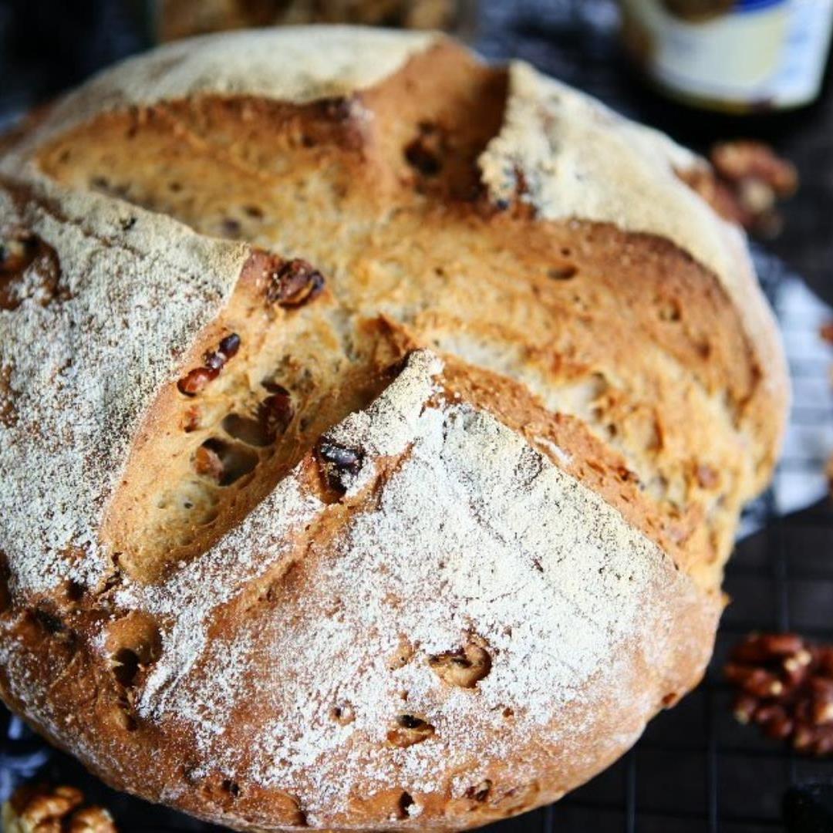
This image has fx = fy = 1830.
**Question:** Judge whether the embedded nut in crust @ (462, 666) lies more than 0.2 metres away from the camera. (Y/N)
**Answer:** Y

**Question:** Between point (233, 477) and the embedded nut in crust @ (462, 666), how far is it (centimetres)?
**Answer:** It's about 7.8 centimetres.

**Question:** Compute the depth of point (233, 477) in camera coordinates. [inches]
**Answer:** Looks like 18.9 inches.

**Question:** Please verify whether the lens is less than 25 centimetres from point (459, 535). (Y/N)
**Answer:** N

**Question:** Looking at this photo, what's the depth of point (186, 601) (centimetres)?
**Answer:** It's about 45.8 centimetres away.

